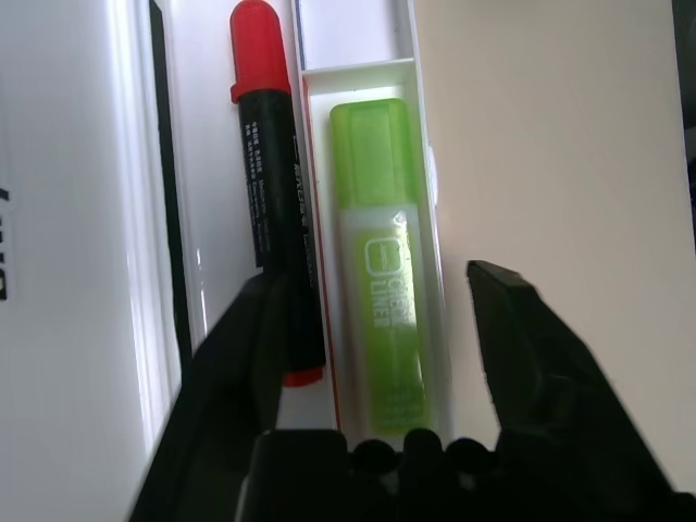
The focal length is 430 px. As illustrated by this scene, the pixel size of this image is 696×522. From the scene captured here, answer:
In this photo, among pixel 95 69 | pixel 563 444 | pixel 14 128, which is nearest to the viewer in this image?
pixel 563 444

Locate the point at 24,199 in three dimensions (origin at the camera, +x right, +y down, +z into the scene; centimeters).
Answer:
(-7.4, -1.5, 9.6)

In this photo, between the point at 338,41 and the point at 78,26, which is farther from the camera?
the point at 338,41

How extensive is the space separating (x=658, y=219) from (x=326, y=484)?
0.144 meters

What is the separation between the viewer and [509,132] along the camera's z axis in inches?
5.75

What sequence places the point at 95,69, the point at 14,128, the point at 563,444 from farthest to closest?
the point at 95,69 > the point at 14,128 > the point at 563,444

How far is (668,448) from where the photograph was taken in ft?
0.455

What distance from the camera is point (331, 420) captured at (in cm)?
13.8

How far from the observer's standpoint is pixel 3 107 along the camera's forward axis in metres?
0.093

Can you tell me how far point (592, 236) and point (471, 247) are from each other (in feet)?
0.133

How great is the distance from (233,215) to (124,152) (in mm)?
37

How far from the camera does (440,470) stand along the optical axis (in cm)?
5.8

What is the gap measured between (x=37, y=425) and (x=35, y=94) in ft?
0.252

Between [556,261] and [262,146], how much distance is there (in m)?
0.103

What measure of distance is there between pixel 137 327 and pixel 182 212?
4.0 cm

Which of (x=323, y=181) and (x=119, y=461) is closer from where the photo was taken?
(x=119, y=461)

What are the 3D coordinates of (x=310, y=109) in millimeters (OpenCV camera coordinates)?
(-13, -51, 142)

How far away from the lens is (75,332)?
10.6cm

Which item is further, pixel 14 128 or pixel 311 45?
pixel 311 45

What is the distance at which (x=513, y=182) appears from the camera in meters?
0.145

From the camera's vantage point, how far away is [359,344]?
0.434 ft

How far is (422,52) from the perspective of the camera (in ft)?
0.488

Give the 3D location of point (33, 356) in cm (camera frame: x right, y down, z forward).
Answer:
(-7.0, 2.0, 9.4)
